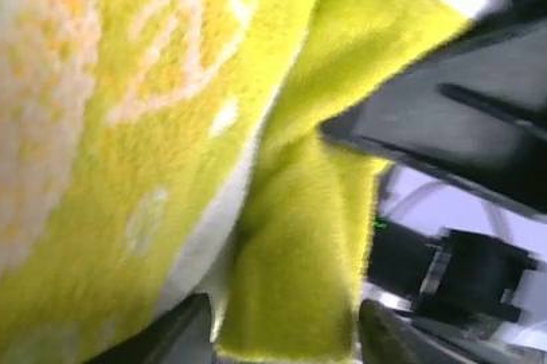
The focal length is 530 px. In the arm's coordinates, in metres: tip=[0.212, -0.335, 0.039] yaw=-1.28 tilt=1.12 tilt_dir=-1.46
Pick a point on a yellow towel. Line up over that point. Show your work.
Yellow towel: pixel (208, 20)
Going straight down, the gripper lands at: (237, 286)
Gap right in the picture ≈ 0.007 m (measured in the arm's xy plane; from this camera angle, the point appears left of the landing spot)
Gap up in the picture ≈ 0.085 m
Picture right, in the arm's axes = (cos(yaw), sin(yaw)) = (cos(-1.28), sin(-1.28)) = (0.287, -0.958)
Picture up, in the arm's axes = (-sin(yaw), cos(yaw)) = (0.958, 0.287)
Move = gap right × picture right + gap up × picture up = 0.007 × (0.287, -0.958) + 0.085 × (0.958, 0.287) = (0.083, 0.018) m
Target = tip + move = (0.212, -0.335) + (0.083, 0.018) = (0.295, -0.317) m
Length of the move = √(0.083² + 0.018²) = 0.085 m
Lined up before the move (within 0.02 m)? 0.085 ≥ 0.02, so no
